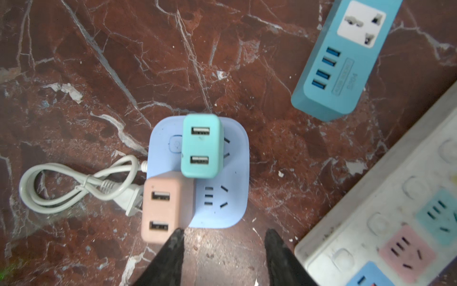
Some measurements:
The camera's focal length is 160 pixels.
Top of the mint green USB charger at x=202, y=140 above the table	3.0 inches
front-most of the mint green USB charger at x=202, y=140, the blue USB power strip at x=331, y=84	the mint green USB charger
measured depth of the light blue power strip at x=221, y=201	5.9 inches
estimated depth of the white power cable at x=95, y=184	7.0 inches
